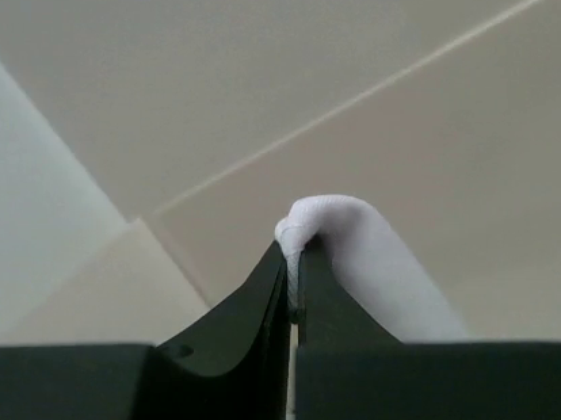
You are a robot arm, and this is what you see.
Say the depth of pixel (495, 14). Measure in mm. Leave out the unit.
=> 601
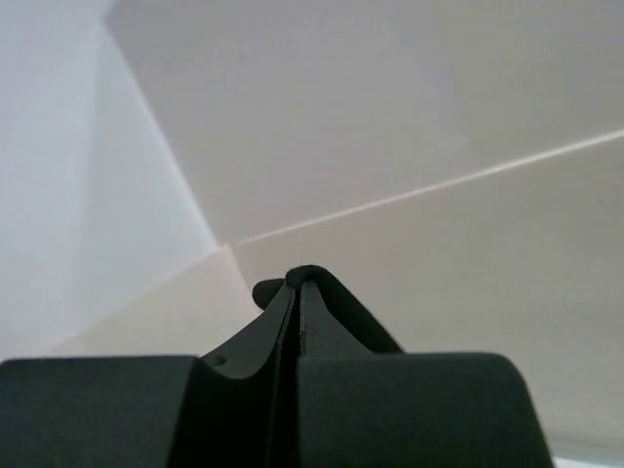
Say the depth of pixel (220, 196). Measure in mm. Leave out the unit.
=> 991
